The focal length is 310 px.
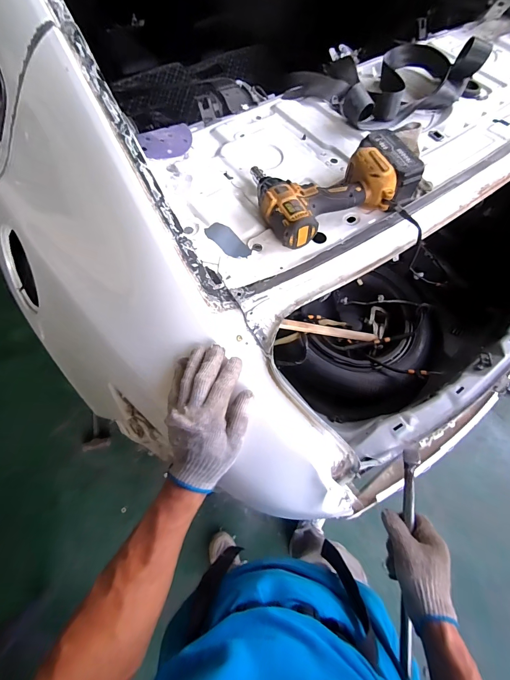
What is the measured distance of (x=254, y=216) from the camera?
1.682 ft

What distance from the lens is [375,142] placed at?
0.50m

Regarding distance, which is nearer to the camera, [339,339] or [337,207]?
[337,207]

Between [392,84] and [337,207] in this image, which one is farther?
[392,84]

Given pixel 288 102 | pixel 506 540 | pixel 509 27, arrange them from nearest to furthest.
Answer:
pixel 288 102 < pixel 509 27 < pixel 506 540

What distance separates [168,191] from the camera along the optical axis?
0.51m

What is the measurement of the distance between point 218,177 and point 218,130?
0.439ft

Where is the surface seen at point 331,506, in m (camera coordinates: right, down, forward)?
(0.100, 0.217, 0.407)

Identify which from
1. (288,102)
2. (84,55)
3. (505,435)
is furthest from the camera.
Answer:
(505,435)

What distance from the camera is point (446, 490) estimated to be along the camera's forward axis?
1.37m

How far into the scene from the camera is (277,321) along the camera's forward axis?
0.48m

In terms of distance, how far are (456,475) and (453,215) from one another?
1282 millimetres

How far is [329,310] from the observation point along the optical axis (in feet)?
3.88

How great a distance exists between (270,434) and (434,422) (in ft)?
1.70

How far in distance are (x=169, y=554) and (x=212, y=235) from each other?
432 mm

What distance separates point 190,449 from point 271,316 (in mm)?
224

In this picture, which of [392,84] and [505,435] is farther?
[505,435]

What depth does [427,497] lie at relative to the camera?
1369 mm

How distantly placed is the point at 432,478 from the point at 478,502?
0.21 m

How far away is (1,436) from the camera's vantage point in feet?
5.03

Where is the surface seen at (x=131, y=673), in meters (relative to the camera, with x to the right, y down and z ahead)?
(-0.130, 0.350, 0.329)

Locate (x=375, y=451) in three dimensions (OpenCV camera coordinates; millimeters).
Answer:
(276, 254, 716)

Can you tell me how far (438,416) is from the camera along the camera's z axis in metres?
0.76
